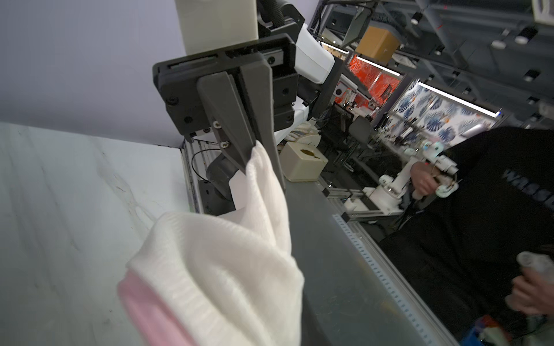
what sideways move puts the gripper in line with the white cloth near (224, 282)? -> left 18 millimeters
